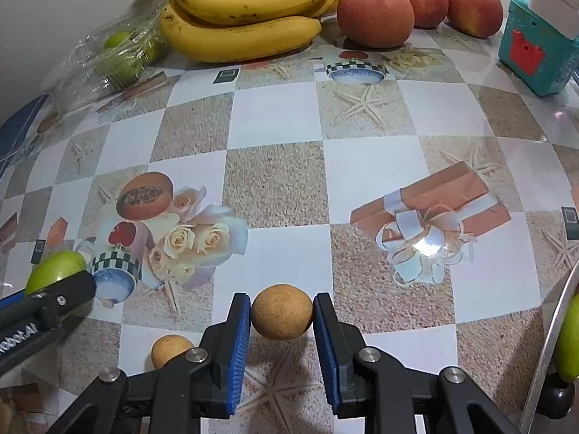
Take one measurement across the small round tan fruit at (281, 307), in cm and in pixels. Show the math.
Physical size ≈ 2.4 cm
Endpoints: (281, 284), (281, 341)
Size in the image = 341 − 284 = 57 px
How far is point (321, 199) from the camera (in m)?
0.167
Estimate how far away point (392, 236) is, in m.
0.150
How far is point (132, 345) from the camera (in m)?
0.152
